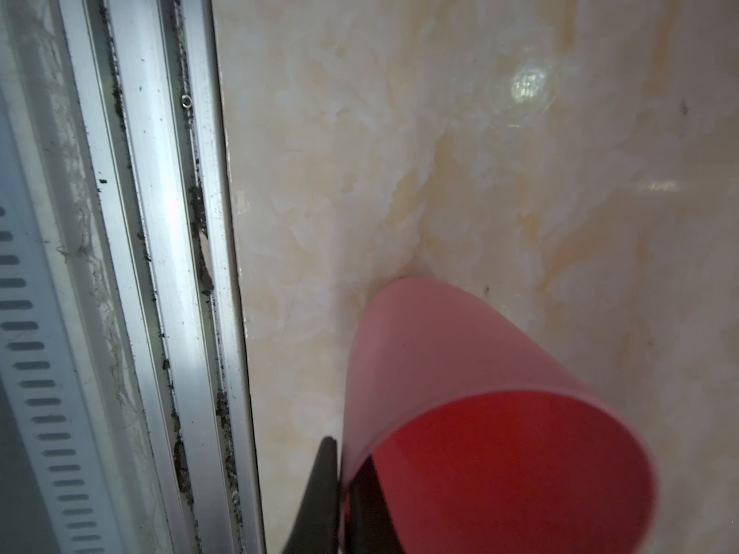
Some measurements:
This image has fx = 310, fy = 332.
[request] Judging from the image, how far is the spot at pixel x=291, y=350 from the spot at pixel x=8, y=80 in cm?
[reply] 17.0 cm.
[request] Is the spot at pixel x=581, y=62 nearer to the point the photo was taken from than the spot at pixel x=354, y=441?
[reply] Nope.
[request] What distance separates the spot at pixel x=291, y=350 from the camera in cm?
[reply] 17.7 cm.
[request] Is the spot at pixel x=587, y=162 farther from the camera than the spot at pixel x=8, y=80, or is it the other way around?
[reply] The spot at pixel x=587, y=162.
